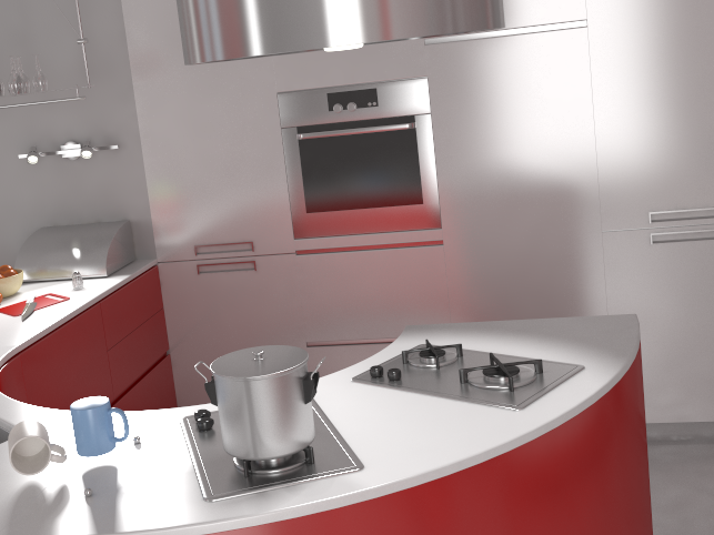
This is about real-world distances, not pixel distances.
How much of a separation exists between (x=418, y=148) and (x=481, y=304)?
668mm

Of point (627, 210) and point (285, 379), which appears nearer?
point (285, 379)

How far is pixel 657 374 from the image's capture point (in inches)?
153

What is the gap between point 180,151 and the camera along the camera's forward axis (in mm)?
3985

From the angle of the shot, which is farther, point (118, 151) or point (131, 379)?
point (118, 151)

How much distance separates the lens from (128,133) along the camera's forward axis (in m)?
4.00

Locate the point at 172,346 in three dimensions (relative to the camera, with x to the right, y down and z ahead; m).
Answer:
(-0.79, 0.34, 4.19)

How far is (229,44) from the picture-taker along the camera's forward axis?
67.8 inches

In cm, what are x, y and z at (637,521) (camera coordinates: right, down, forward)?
(65, 59, 236)

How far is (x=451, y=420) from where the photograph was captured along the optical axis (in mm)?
2040

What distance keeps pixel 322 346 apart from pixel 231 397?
2.27m

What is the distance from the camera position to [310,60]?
3.82m

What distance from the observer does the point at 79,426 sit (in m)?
1.96

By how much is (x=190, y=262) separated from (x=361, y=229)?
0.74 meters

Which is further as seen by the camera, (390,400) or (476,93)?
(476,93)

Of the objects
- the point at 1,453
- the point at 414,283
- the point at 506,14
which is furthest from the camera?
the point at 414,283

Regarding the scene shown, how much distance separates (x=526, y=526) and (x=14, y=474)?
102cm

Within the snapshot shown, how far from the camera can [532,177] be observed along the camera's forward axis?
3.79 metres

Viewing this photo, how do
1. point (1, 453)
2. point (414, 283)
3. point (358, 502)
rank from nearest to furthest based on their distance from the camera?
point (358, 502) → point (1, 453) → point (414, 283)

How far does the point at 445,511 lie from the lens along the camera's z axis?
184 cm

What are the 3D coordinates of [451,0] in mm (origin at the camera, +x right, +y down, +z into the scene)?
(165, -466, 1707)

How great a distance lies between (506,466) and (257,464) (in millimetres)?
474

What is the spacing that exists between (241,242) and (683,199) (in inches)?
67.7
